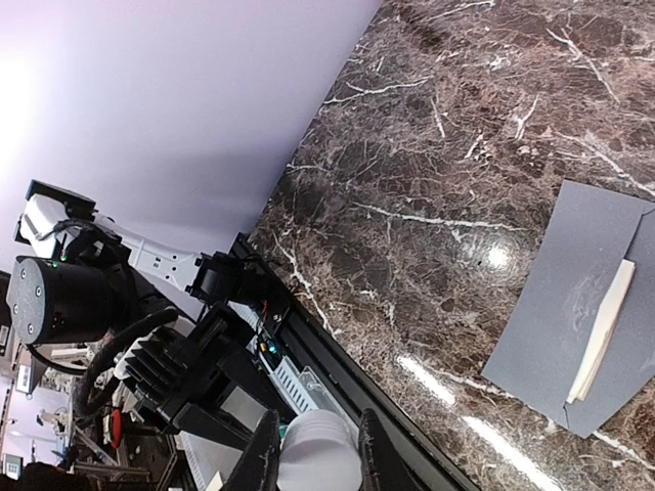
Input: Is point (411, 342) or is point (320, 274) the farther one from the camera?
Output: Point (320, 274)
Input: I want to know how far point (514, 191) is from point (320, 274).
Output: About 313 millimeters
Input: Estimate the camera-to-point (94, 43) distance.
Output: About 493 millimeters
